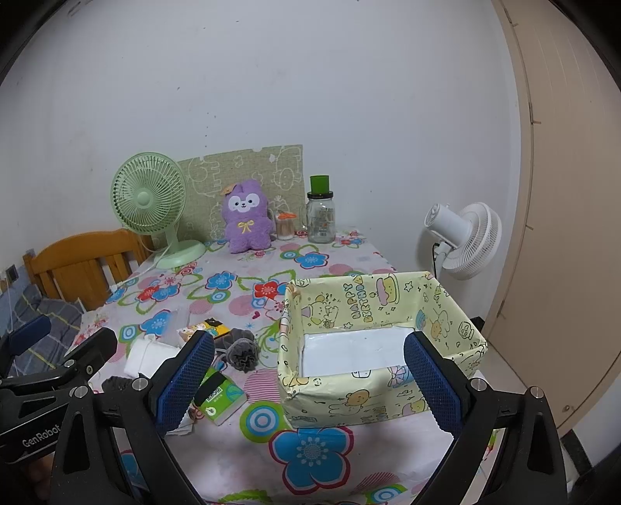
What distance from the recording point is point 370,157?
0.722 m

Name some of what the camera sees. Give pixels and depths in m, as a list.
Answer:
- yellow birthday-print box (384, 299): 0.311 m
- white fan (464, 241): 0.679 m
- pouch (242, 352): 0.282 m

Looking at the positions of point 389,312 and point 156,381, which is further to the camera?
point 389,312

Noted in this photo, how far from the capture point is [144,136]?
0.570 metres

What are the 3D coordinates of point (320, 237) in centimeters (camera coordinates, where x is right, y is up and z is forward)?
(3.3, 8.1, 66.7)

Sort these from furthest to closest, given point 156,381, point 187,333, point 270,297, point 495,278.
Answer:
point 495,278
point 270,297
point 187,333
point 156,381

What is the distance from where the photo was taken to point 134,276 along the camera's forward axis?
0.554m

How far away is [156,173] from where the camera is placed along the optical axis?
0.459 m

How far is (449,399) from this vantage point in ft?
0.203

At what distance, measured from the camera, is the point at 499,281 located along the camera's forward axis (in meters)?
1.045

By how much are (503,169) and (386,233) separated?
0.705m

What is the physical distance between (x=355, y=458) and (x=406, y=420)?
0.072m

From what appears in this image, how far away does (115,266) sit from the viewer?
2.330ft

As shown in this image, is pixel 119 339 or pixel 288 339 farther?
pixel 119 339

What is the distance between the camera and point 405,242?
87.6 cm

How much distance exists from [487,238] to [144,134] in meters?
1.150

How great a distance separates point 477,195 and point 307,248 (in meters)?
0.796

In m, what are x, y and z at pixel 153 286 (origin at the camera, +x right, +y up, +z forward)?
(-0.386, -0.051, 0.506)
